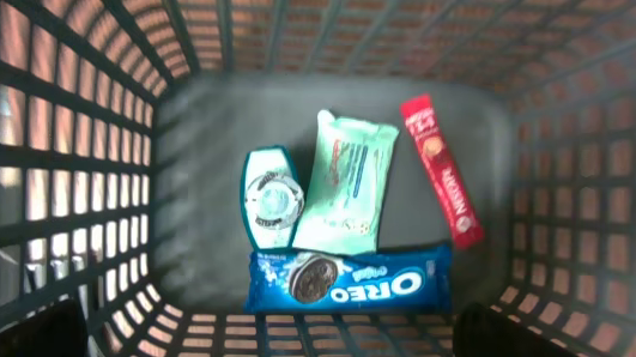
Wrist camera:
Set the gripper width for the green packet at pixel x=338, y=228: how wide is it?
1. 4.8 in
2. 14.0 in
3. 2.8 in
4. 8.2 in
3.
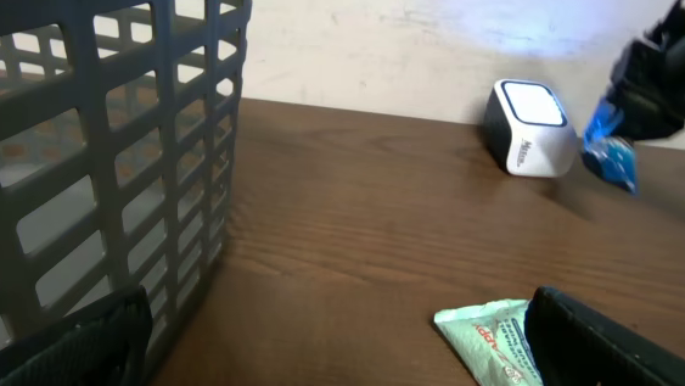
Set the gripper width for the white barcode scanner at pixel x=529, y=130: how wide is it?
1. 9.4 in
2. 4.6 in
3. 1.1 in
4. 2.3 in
2.
